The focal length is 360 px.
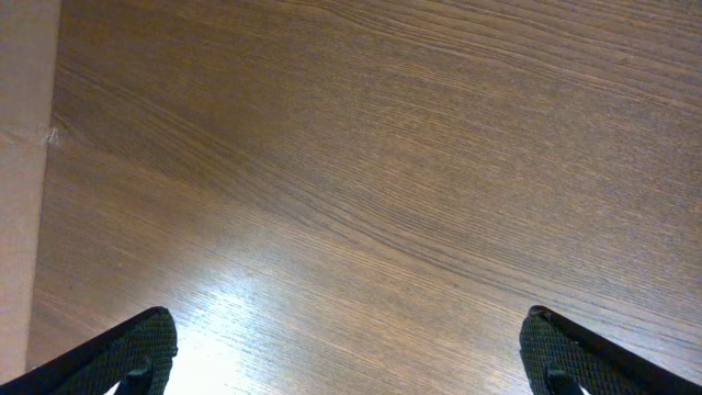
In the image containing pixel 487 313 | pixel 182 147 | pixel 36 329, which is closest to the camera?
pixel 487 313

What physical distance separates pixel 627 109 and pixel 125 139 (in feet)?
1.42

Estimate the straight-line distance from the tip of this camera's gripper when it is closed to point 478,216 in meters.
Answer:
0.21

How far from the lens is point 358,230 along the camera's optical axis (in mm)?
307

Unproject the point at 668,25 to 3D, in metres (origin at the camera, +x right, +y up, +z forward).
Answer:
(0.210, 0.115, 0.235)

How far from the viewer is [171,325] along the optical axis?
0.10m

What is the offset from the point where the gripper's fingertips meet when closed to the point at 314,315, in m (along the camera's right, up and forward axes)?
(-0.034, -0.075, 0.234)

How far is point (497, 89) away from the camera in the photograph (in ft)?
0.87

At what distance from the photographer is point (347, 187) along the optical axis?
11.96 inches

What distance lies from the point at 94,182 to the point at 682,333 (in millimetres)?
536

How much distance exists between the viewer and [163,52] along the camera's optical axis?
0.33 metres

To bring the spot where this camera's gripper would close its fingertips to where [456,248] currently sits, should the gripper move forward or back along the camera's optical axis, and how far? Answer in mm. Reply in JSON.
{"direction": "forward", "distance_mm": 194}

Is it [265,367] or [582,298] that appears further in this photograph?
[265,367]

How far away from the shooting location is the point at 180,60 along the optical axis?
0.33m

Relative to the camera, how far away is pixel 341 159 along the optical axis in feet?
0.99

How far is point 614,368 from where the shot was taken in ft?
0.21

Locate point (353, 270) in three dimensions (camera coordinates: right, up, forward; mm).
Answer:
(1, -63, 314)

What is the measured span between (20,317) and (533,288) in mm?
570

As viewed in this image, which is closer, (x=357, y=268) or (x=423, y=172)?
(x=423, y=172)

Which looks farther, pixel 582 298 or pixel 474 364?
pixel 474 364

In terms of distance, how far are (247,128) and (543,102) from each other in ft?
0.79

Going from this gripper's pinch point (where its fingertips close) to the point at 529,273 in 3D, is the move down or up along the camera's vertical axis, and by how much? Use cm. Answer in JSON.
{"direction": "down", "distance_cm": 2.6}

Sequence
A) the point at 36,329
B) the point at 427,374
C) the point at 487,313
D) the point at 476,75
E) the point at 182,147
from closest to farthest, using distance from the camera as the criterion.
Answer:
the point at 476,75 < the point at 487,313 < the point at 427,374 < the point at 182,147 < the point at 36,329

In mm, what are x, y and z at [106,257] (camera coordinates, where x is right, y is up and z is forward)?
(-265, -63, 380)

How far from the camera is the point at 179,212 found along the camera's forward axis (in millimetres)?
348

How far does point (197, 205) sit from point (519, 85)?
298 millimetres

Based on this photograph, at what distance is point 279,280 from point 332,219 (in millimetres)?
80
